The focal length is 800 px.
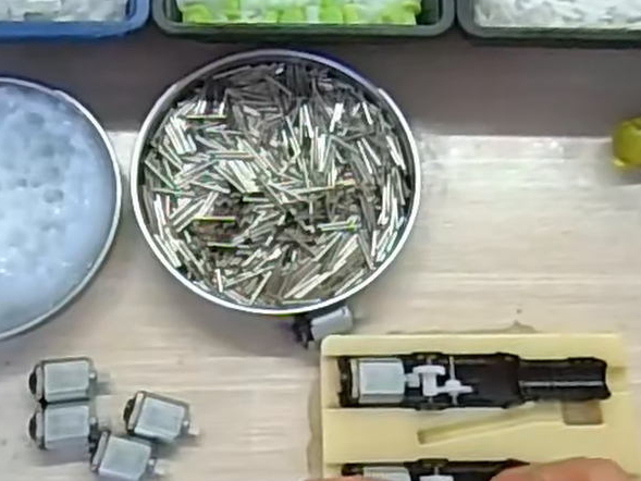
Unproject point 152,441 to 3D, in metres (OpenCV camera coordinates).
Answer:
(-0.075, 0.089, 0.363)

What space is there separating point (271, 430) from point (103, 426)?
0.07 m

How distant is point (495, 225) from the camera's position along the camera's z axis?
409 millimetres

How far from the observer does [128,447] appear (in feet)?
1.18

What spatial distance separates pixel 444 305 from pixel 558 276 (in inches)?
2.41

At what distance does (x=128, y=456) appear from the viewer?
0.36 metres

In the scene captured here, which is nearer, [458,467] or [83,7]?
[458,467]

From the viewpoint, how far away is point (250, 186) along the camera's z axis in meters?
0.40

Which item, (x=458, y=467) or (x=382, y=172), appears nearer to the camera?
(x=458, y=467)

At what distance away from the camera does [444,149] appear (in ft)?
1.38

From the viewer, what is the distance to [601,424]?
1.194 feet

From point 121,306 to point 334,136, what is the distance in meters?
0.13

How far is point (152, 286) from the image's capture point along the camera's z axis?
15.27 inches

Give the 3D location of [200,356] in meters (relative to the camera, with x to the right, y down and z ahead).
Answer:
(-0.057, 0.054, 0.380)

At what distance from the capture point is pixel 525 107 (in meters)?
0.50

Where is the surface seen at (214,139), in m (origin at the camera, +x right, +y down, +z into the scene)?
(-0.053, -0.051, 0.400)

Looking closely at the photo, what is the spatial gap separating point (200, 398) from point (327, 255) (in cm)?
8.9

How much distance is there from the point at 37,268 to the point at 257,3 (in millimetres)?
172

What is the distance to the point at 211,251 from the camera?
0.38 metres
